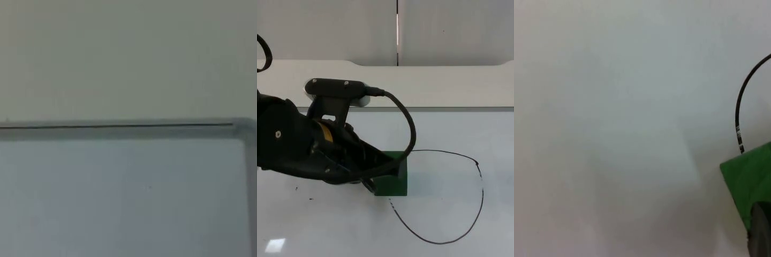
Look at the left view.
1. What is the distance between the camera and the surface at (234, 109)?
19.9 inches.
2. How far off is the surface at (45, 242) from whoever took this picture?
18.0 inches.
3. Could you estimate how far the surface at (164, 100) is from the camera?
20.3 inches.
